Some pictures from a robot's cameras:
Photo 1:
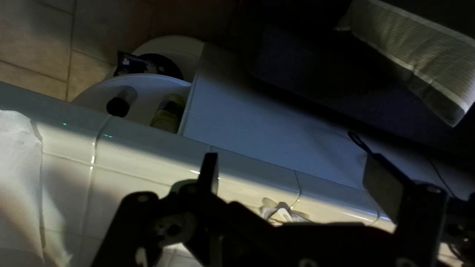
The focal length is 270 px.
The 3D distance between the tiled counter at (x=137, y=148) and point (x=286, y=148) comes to 12.1in.
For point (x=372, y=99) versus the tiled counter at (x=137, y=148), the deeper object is point (x=372, y=99).
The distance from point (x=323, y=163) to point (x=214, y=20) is 31.6in.
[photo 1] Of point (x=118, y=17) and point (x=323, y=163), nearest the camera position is point (x=323, y=163).
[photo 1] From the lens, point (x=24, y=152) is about 14.3in away.
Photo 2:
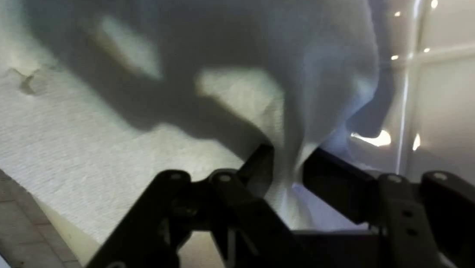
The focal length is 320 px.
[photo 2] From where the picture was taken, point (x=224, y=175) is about 4.9in away.
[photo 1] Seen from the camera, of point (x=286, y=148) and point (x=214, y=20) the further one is point (x=214, y=20).
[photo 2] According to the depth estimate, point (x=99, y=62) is 5.3in from the camera.
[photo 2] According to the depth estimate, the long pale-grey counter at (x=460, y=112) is 5.8in from the camera.
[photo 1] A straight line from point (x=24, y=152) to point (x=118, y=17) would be 35.6in long.
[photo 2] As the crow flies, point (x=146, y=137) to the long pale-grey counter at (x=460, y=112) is 5.7in.
